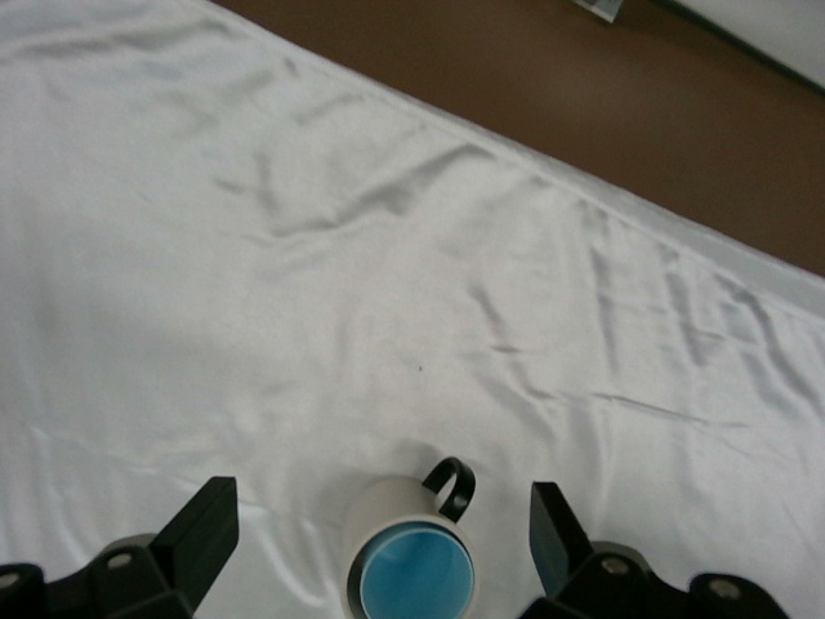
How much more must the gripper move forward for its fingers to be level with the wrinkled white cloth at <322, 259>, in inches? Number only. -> 9.4
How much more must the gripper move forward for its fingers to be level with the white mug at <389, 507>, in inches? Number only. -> 7.1
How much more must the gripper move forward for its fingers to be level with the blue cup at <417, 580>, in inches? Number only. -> 6.2
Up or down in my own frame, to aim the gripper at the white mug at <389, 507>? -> down
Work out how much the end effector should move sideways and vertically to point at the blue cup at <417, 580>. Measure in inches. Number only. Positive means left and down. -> (-0.4, 5.1)
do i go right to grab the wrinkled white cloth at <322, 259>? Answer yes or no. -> no
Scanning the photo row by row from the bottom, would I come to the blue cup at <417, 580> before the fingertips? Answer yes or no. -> yes
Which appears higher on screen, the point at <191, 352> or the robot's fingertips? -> the point at <191, 352>
